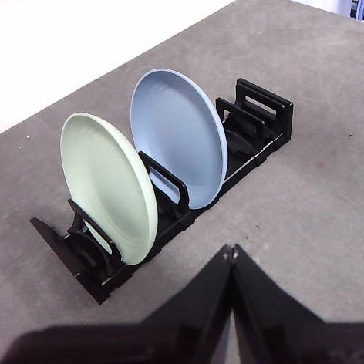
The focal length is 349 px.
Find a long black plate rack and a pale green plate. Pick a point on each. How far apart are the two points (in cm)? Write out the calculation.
Long black plate rack: at (172, 217), depth ≈ 50.6 cm
Pale green plate: at (110, 188), depth ≈ 47.2 cm
Gap across the image ≈ 8.8 cm
Depth gap = 50.6 - 47.2 = 3.4 cm
Straight-line distance = √(gap across the image² + depth gap²) = √(8.8² + 3.4²) = 9.4 cm
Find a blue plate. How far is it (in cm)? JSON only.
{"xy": [180, 138], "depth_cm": 51.7}
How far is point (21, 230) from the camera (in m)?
0.533
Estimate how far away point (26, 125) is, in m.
0.686
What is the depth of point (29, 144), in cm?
65.1
